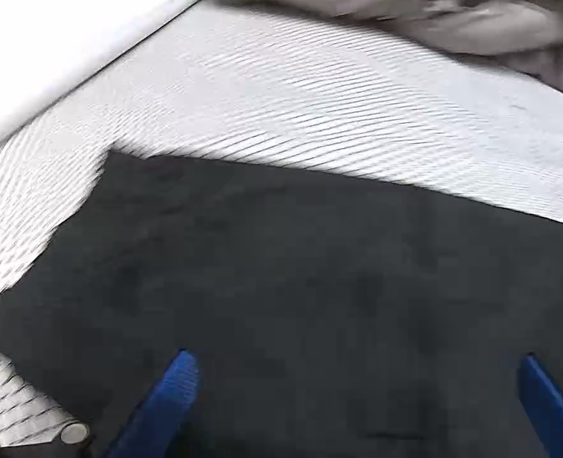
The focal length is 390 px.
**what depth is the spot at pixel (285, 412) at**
Around 19.0 cm

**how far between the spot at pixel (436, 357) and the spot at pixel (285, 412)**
Around 9.5 cm

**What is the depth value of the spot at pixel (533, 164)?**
Around 41.3 cm

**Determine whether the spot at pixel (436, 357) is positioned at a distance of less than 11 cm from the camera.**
No

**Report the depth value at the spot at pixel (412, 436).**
Around 17.9 cm

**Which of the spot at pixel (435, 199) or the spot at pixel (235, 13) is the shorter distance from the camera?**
The spot at pixel (435, 199)

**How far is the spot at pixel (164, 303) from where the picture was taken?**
Around 23.3 cm

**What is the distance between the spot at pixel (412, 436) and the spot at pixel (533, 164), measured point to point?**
Around 39.0 cm

